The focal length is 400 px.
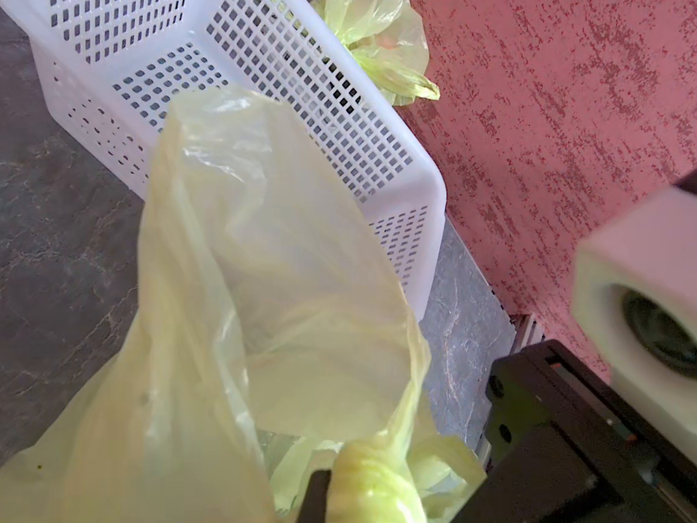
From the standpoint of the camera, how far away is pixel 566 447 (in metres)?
0.119

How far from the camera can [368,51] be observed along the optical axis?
21.54 inches

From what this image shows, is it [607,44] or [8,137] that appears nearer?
[8,137]

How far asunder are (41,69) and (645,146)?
27.33 inches

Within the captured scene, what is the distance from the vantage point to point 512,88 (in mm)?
636

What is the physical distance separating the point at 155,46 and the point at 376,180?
0.261 m

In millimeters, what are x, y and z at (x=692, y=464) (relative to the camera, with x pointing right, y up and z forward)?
(91, -50, 111)

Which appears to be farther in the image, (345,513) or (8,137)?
(8,137)

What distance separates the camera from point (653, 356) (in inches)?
3.21

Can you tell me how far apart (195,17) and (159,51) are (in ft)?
0.190

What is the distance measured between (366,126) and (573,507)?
0.401 m

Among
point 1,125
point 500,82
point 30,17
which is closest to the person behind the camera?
point 30,17

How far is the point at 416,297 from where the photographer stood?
1.155 ft

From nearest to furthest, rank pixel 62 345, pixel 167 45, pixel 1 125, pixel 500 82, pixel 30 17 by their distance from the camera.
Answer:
pixel 30 17
pixel 62 345
pixel 1 125
pixel 167 45
pixel 500 82

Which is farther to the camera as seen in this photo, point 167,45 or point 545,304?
point 545,304

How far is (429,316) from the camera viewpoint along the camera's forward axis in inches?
21.32

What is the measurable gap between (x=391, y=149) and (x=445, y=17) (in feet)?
1.048

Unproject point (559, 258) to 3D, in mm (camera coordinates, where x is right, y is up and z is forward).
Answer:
(352, 5, 697)

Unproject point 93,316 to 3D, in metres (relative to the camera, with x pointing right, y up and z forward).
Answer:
(-0.175, -0.035, 0.272)

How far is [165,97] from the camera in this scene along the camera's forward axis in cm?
36.7

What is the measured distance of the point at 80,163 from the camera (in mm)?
302

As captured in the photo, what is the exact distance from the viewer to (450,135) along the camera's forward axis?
2.329ft

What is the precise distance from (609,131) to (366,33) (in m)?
0.371
